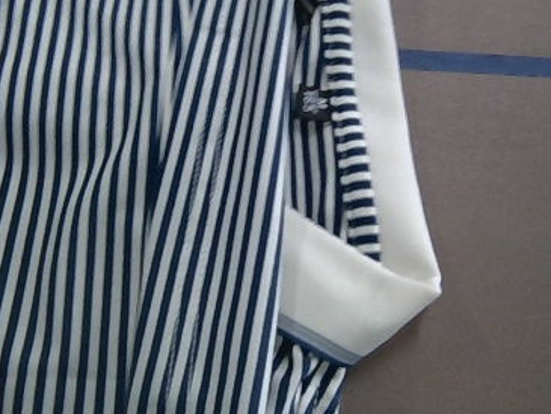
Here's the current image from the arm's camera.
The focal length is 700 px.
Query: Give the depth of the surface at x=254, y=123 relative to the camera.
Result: 25.4 centimetres
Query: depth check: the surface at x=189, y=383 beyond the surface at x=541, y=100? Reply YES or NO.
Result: NO
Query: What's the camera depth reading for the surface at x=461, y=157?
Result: 27.2 centimetres
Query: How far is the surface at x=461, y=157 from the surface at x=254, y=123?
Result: 8.3 centimetres
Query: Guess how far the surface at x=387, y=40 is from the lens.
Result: 28.1 centimetres
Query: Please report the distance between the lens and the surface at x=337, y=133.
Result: 26.1 centimetres
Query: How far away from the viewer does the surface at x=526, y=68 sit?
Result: 29.0 centimetres
